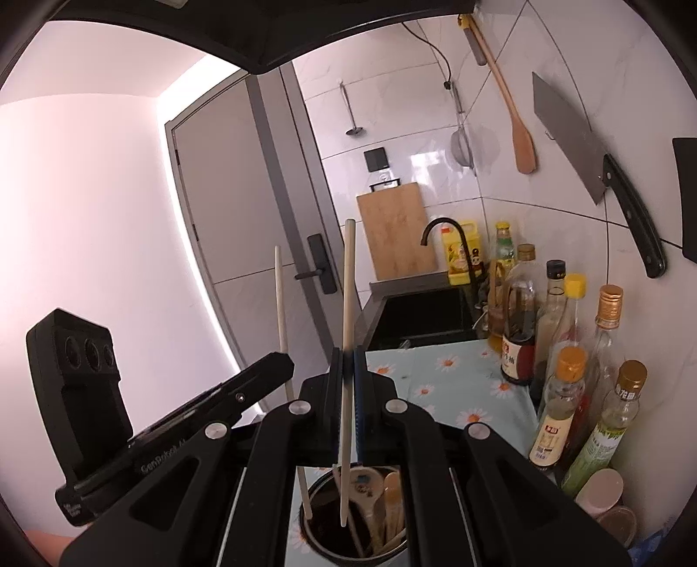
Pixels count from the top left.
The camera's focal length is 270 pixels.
The z-distance from the camera to pixel (384, 86) is 33.2 inches.
Looking at pixel (136, 291) and pixel (178, 270), the camera sits closer to pixel (136, 291).
Measured from the camera, pixel (398, 192) is 38.7 inches away.
